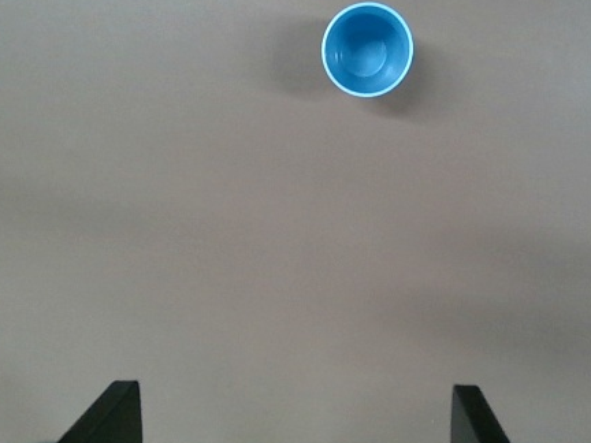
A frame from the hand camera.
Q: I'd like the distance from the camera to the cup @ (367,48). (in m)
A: Maybe 0.543 m.
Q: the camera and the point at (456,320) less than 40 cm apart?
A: Nope.
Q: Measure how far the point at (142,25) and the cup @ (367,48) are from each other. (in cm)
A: About 23.9 cm, straight-line.
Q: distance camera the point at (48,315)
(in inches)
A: The point at (48,315) sits about 26.6 in away.
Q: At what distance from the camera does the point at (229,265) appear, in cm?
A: 63.1 cm from the camera.
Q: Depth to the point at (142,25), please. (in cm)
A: The depth is 56.5 cm.
